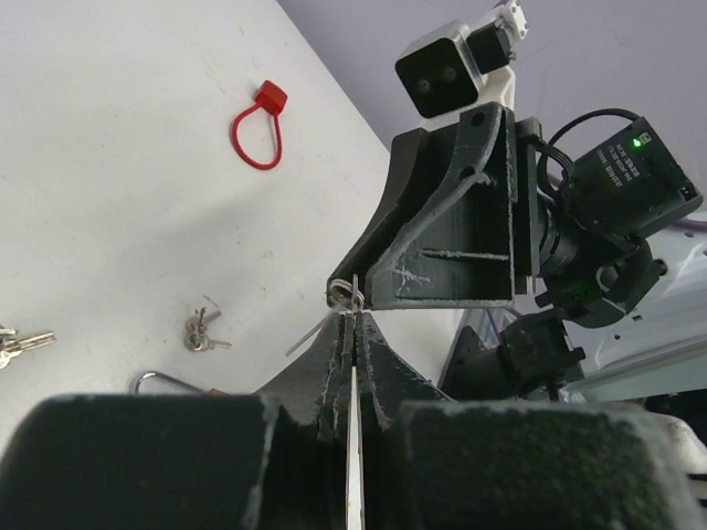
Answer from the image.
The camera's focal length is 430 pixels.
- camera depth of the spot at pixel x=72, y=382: 24.2cm
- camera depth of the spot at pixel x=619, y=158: 24.3cm
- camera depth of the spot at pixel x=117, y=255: 29.7cm
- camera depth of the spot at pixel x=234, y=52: 53.0cm
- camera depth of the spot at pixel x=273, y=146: 49.4cm
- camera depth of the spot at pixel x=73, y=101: 33.0cm
